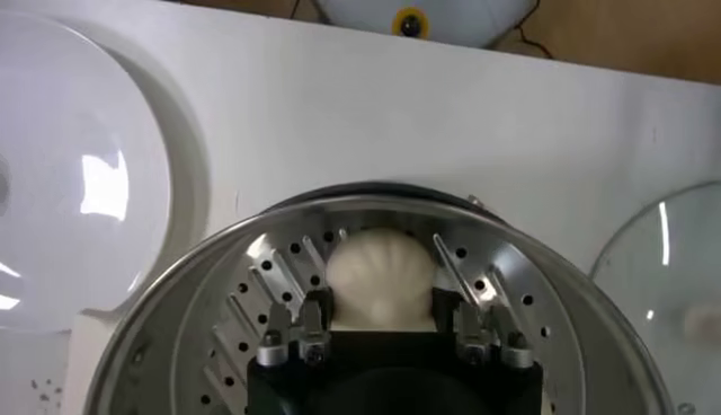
<question>In this picture, how far from the camera is the surface at (279, 129)? I need it in cm. Answer in JSON.</question>
<answer>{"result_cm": 37.7}</answer>
<question>does the surface at (610, 187) exceed 20 cm in distance from the camera
Answer in JSON.</question>
<answer>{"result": true}</answer>
<question>distance camera the surface at (11, 148)
I need it in cm. Answer in JSON.</question>
<answer>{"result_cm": 38.7}</answer>
<question>The surface at (249, 148) — depth? I need it in cm. Answer in JSON.</question>
<answer>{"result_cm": 38.1}</answer>
<question>Looking at this photo, what's the depth of the surface at (269, 107)? I need it in cm. Answer in JSON.</question>
<answer>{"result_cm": 37.5}</answer>
<question>How far away from the viewer does the surface at (432, 162) sit? I need it in cm. Answer in JSON.</question>
<answer>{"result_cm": 37.4}</answer>
<question>How much distance lies between the surface at (610, 187) and the surface at (11, 148), point to point? I need it in cm. Answer in JSON.</question>
<answer>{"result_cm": 62.2}</answer>
<question>Between the surface at (291, 40) and the surface at (432, 162), what's the distance? I need it in cm. Answer in JSON.</question>
<answer>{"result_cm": 18.7}</answer>
